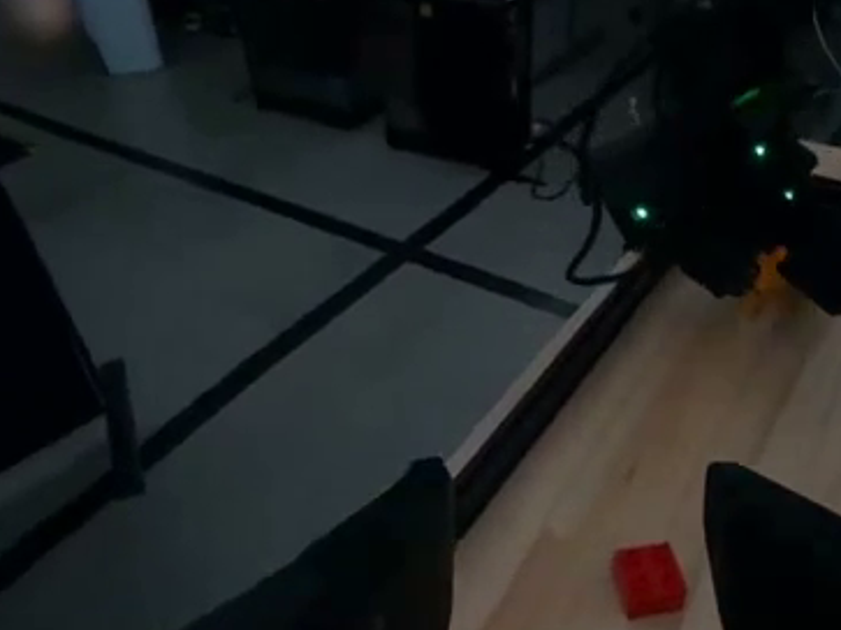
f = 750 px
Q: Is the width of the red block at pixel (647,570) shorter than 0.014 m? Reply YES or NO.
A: NO
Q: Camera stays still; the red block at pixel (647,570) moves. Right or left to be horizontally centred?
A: left
